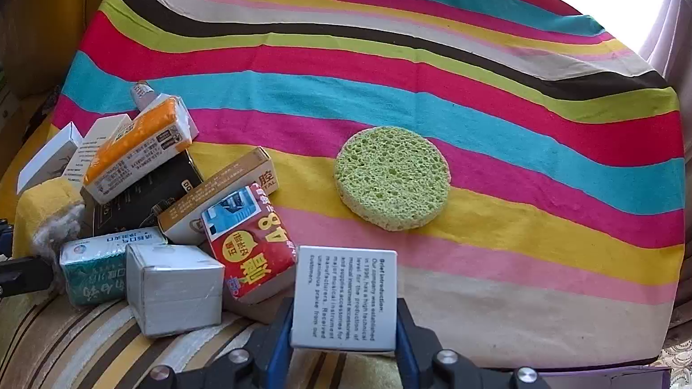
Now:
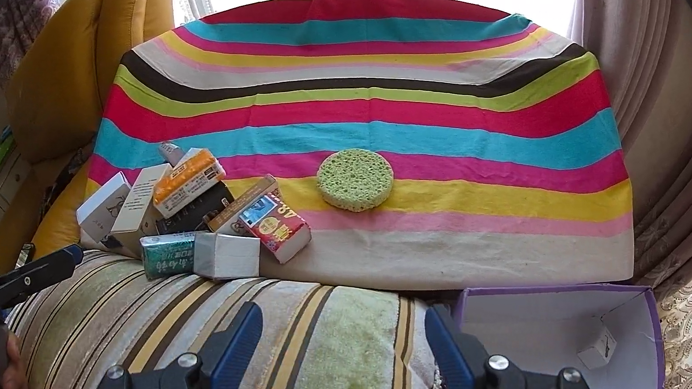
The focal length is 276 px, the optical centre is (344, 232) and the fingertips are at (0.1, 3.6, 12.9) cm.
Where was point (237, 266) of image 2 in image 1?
[185, 315]
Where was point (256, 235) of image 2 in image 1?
[218, 259]
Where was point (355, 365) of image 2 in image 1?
out of view
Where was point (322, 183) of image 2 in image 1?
[345, 175]
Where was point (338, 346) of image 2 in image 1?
out of view
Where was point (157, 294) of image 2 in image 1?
[77, 344]
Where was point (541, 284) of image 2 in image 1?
[588, 363]
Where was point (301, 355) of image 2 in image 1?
out of view
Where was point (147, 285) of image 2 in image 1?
[69, 319]
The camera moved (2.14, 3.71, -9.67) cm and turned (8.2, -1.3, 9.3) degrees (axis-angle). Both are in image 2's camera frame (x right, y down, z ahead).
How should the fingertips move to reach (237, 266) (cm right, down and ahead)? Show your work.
In image 1: (185, 315)
Lens distortion: noticeable, but triangulation still works here
With the camera's turn undone = (185, 315) rotated by (-8.2, 1.3, -9.3) degrees = (203, 385)
Disparity in y = 385 - 266 = 119 px
Pixels from centre = 385 - 232 = 153 px
Depth = (focal length * move down - pixels from centre * move ahead) / disparity = (276 * 3.71 - 153 * (-9.67)) / 119 = (1023.96 - (-1479.51)) / 119 = 2503.47 / 119 = 21.0 cm
Right of the camera ≈ -8.7 cm
Down from the camera ≈ 2.8 cm
Offset = (right, down, depth) - fingertips = (-8.7, 2.8, 21.0) - (0.1, 3.6, 12.9) = (-8.8, -0.8, 8.1) cm
Between the fingers? no
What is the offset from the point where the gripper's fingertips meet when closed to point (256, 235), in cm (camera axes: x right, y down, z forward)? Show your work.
In image 1: (218, 259)
Lens distortion: small
With the camera's turn undone = (218, 259) rotated by (-8.2, 1.3, -9.3) degrees = (231, 319)
Disparity in y = 319 - 235 = 84 px
Pixels from centre = 319 - 232 = 87 px
Depth = (focal length * move down - pixels from centre * move ahead) / disparity = (276 * 3.71 - 87 * (-9.67)) / 84 = (1023.96 - (-841.29)) / 84 = 1865.25 / 84 = 22.2 cm
Right of the camera ≈ -7.3 cm
Down from the camera ≈ 0.3 cm
Offset = (right, down, depth) - fingertips = (-7.3, 0.3, 22.2) - (0.1, 3.6, 12.9) = (-7.4, -3.3, 9.3) cm
Between the fingers? no
